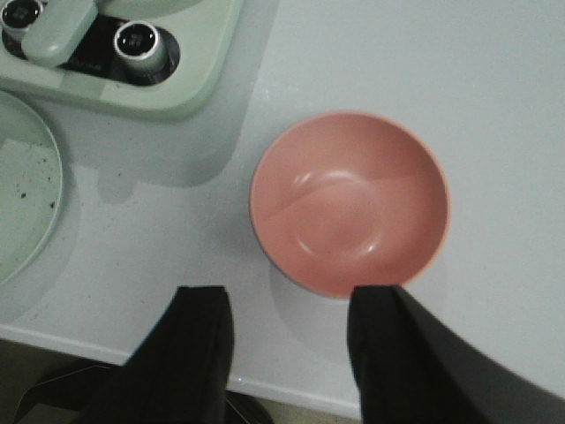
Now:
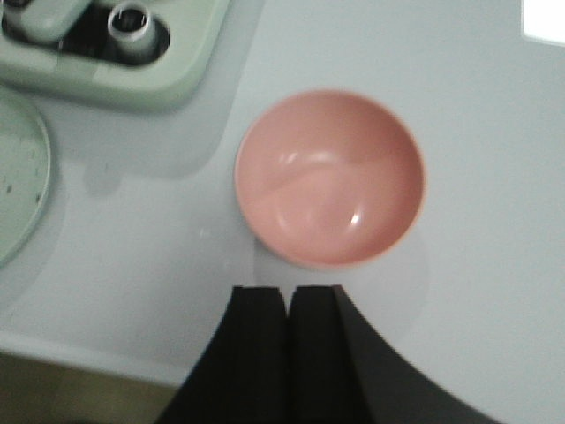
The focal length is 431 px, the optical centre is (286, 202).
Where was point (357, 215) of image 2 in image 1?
[376, 235]
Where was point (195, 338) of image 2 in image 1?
hidden
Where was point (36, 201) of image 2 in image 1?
[51, 208]
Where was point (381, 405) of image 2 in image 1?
on the gripper
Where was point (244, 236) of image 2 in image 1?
[261, 249]
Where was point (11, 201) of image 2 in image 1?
[26, 207]
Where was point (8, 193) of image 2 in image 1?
[22, 199]
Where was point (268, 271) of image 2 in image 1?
[284, 286]
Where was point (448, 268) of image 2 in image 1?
[466, 289]
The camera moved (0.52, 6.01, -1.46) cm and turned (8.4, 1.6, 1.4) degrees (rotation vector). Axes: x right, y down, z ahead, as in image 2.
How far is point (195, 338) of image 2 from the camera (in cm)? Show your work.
In image 1: hidden, so can't triangulate
Depth ≈ 31.5 cm
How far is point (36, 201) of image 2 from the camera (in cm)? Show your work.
In image 1: (51, 208)
Lens distortion: small
With the camera's turn undone = (51, 208) rotated by (-8.4, -1.6, -1.4) degrees = (33, 279)
Shift in y = 279 − 201 = 78 px
Pixels from centre = 279 − 202 = 77 px
Depth = (focal length × move down − pixels from centre × move ahead) / shift = (431 × 6.01 − 77 × (-1.46)) / 78 = (2590.31 − (-112.42)) / 78 = 2702.73 / 78 = 34.7 cm
